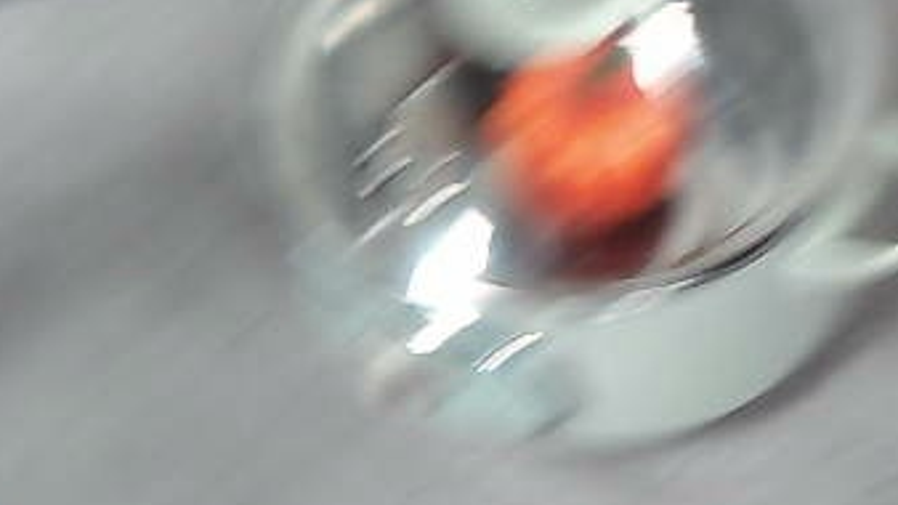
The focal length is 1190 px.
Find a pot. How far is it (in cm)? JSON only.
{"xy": [708, 368], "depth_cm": 45.0}
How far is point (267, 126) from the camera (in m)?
0.47
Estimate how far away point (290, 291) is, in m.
0.58
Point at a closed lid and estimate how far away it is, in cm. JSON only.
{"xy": [378, 65], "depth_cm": 53.6}
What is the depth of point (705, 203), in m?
0.54
